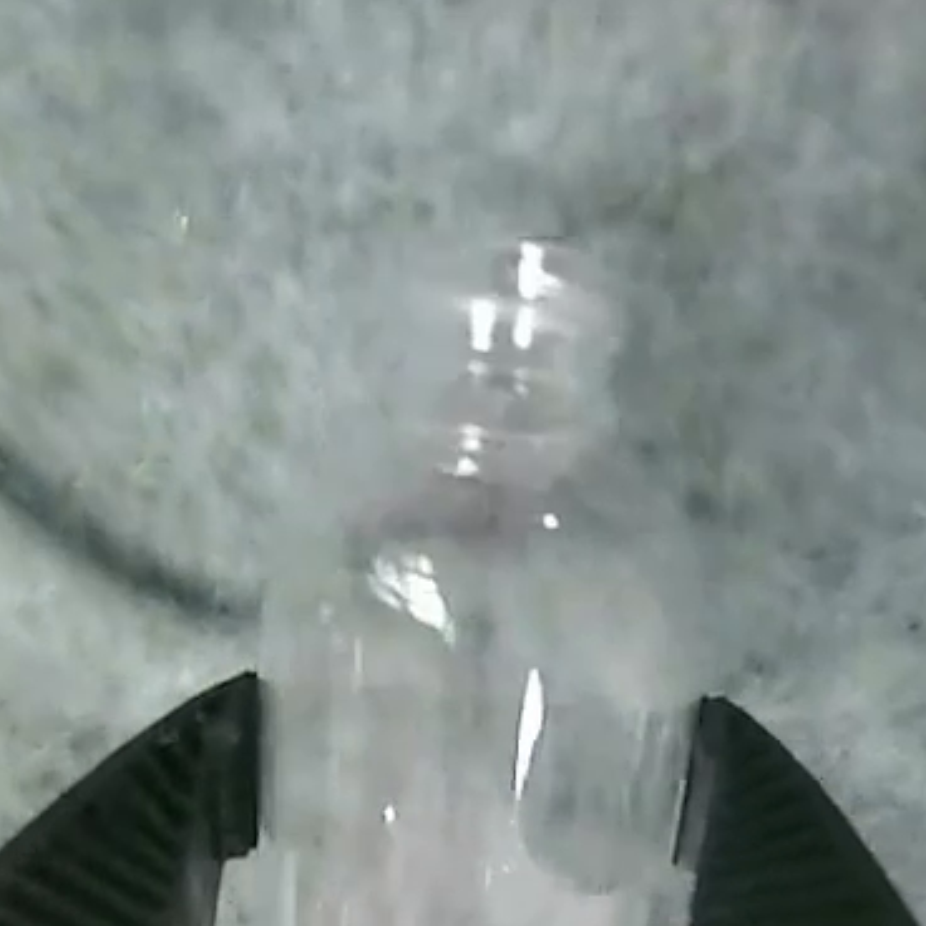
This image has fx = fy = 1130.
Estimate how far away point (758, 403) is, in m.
0.119
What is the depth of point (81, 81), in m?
0.107
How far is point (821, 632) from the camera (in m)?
0.132
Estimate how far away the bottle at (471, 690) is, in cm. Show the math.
Physical size ≈ 5.0 cm
Opposite edges: (270, 693), (693, 688)
Size in pixels = √((693 - 270)² + (693 - 688)²) = 423 px
Depth = focal length × physical size / size in pixels = 1130 × 5.0 / 423 = 13.4 cm
